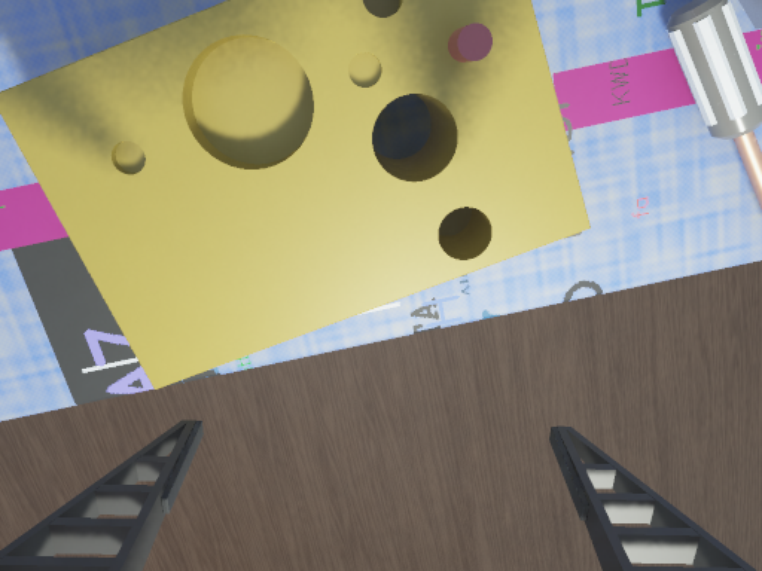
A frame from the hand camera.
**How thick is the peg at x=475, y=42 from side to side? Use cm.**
1 centimeter

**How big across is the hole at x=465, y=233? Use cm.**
2 centimeters

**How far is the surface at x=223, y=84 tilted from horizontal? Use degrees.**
0 deg

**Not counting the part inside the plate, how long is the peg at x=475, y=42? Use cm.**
2 centimeters

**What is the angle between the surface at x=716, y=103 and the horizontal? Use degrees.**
53 deg

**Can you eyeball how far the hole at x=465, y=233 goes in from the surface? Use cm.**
4 centimeters

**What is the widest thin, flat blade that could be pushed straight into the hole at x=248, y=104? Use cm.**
5 centimeters

